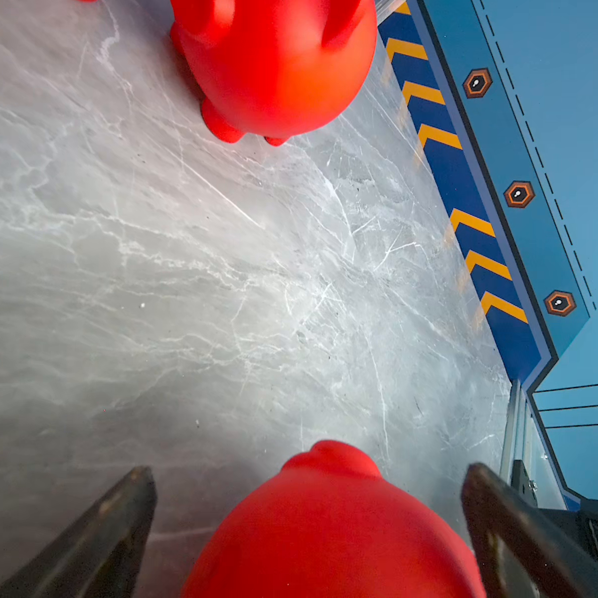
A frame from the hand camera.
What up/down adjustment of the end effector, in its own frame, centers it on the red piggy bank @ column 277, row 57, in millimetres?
Up 109 millimetres.
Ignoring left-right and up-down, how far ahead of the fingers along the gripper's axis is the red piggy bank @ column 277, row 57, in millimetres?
Approximately 119 millimetres.
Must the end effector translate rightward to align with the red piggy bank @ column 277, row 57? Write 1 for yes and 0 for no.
0
